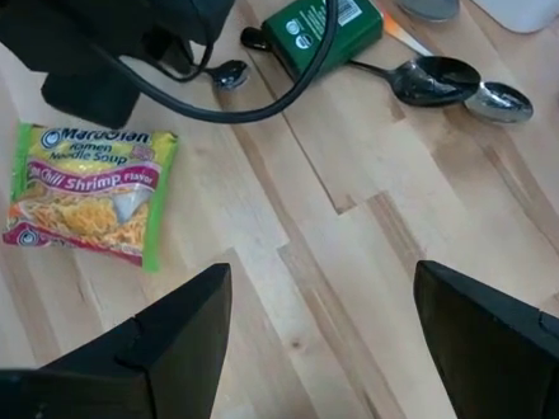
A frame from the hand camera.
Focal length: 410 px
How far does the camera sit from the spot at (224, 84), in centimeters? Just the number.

37

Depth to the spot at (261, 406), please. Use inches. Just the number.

13

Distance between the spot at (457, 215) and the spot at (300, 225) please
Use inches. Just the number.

5

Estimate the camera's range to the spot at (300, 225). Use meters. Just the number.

0.34

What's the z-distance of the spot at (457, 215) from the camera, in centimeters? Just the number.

31

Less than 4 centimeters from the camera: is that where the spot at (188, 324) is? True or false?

False.

